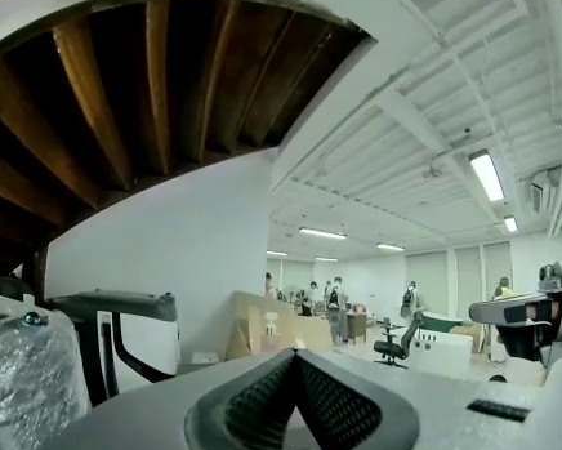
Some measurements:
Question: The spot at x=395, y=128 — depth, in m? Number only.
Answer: 1.548

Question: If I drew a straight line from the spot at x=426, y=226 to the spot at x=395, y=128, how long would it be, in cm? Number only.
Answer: 325.2

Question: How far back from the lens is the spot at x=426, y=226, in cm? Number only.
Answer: 375.3

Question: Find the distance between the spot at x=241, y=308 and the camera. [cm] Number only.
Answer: 130.2

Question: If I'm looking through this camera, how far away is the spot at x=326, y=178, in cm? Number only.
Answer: 253.9

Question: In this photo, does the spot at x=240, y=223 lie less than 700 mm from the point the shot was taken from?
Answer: Nope.

